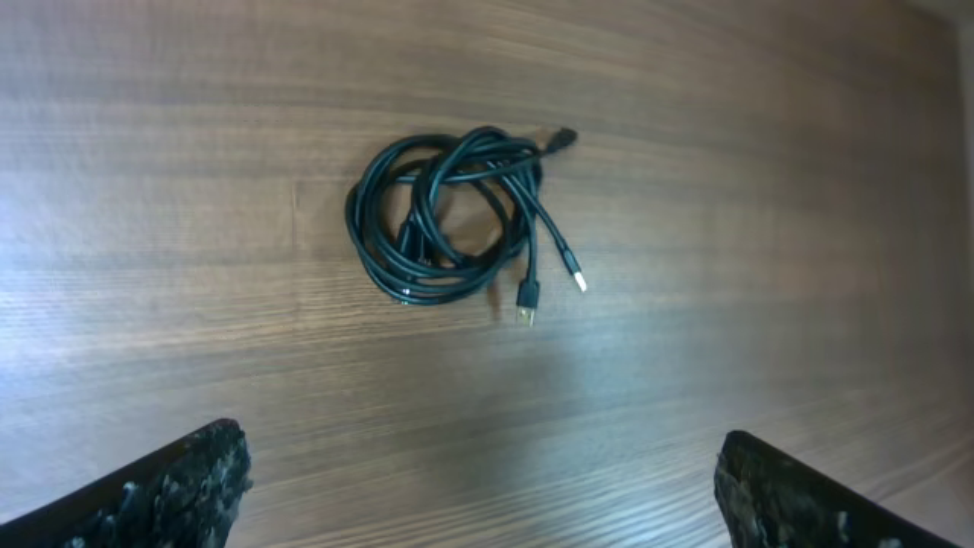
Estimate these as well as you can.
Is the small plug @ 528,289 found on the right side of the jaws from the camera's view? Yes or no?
yes

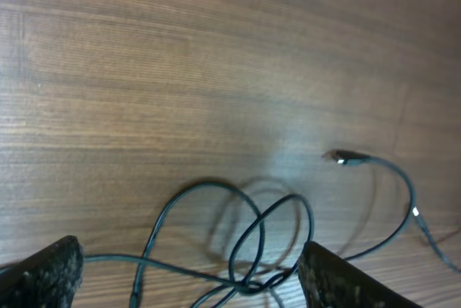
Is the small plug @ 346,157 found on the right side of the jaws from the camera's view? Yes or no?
yes

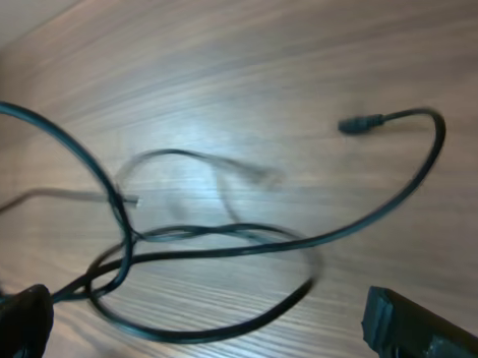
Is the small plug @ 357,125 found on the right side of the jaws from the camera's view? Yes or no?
yes

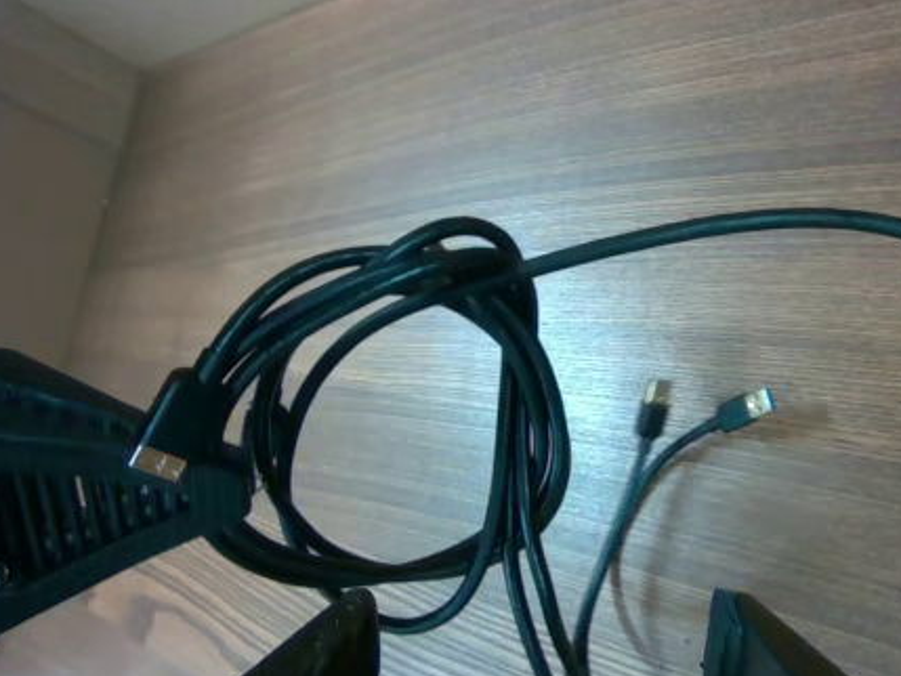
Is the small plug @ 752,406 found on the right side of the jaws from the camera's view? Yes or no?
yes

